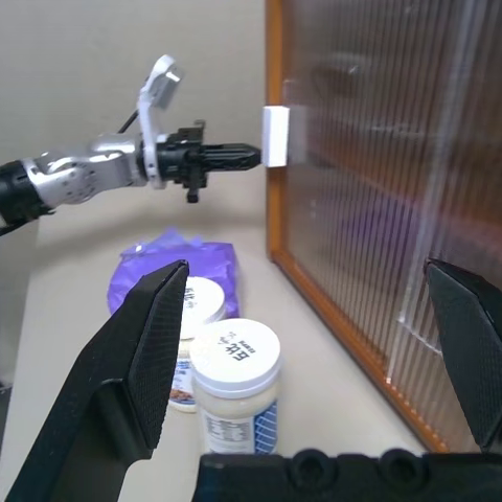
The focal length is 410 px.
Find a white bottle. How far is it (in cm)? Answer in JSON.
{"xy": [234, 355], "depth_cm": 24.0}
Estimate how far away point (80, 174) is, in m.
0.42
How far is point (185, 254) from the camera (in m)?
0.38
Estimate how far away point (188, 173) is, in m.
0.44
